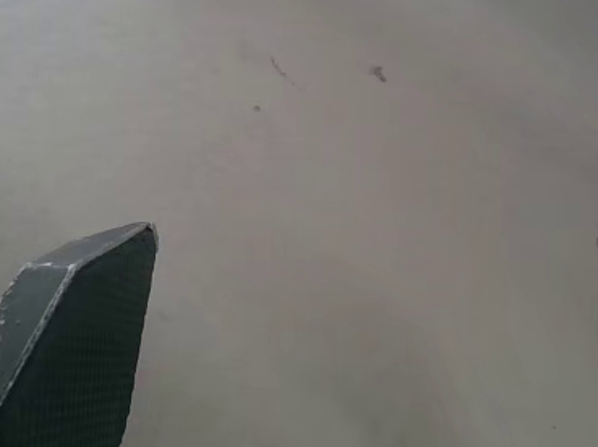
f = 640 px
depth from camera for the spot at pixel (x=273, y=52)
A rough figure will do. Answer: 218 mm.
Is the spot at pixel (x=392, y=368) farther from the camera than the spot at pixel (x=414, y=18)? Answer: No.
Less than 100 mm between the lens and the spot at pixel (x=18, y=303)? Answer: Yes.
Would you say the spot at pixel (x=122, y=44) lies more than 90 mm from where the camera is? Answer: Yes.
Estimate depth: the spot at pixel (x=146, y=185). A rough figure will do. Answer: 171 mm.
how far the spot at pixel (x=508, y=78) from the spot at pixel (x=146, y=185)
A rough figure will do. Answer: 144 mm.
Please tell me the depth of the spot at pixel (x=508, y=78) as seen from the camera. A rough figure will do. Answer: 238 mm.
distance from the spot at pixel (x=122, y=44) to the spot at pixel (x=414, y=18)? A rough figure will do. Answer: 115 mm.
